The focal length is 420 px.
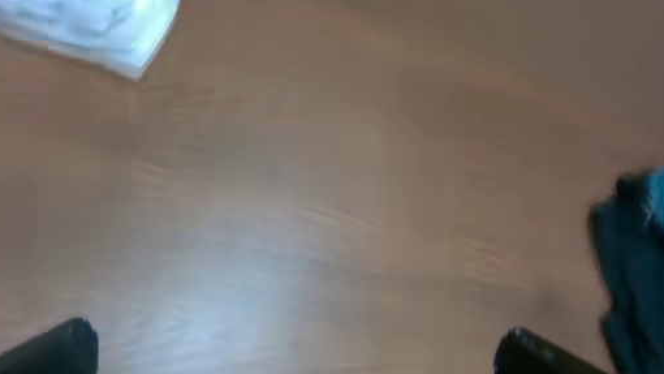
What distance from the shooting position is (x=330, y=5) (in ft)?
2.225

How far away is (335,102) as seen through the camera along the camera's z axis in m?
0.597

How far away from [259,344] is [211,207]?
0.501 ft

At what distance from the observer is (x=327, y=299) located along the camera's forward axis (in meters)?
0.471

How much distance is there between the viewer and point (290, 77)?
1.909ft

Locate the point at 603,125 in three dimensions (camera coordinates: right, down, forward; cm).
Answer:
(53.6, -12.1, 87.6)

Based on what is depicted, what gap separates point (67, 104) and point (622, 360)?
78.2 cm

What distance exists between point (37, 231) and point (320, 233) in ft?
0.958

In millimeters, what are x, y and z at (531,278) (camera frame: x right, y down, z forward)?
(282, 130, 619)

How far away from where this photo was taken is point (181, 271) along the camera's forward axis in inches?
16.30

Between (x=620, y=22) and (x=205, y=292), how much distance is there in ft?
2.501

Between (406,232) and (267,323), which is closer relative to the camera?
(267,323)

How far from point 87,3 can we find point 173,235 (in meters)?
0.269

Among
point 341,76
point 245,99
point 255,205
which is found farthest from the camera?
point 341,76

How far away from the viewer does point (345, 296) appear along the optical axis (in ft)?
1.580

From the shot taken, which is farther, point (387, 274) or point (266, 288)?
point (387, 274)

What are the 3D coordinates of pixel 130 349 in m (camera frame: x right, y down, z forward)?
(-0.183, 0.148, 0.367)

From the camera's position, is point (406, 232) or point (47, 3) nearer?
point (47, 3)

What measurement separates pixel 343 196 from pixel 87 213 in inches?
11.40

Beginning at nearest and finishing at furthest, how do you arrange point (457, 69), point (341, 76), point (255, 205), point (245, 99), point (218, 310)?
point (218, 310) → point (255, 205) → point (245, 99) → point (341, 76) → point (457, 69)

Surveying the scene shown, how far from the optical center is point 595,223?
2.360ft

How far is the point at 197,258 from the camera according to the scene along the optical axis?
1.400ft

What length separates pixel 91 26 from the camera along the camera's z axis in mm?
453
